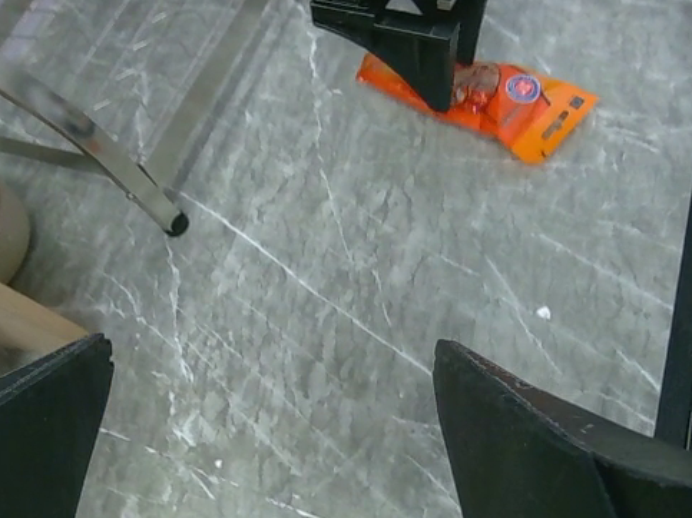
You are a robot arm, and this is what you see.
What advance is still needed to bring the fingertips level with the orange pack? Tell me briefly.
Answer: 280 mm ahead.
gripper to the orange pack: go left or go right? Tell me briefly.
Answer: Easy: right.
